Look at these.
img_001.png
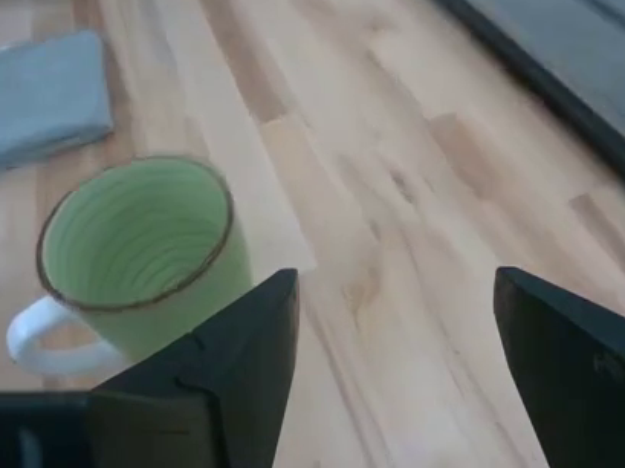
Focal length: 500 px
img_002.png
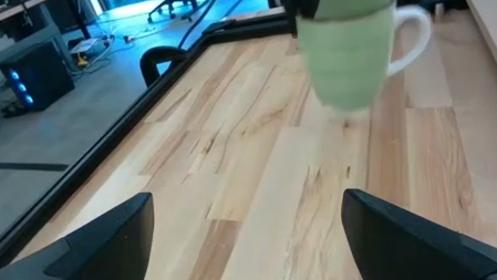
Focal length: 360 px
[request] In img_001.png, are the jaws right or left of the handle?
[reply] right
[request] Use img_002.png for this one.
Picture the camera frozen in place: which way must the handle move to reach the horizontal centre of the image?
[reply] left
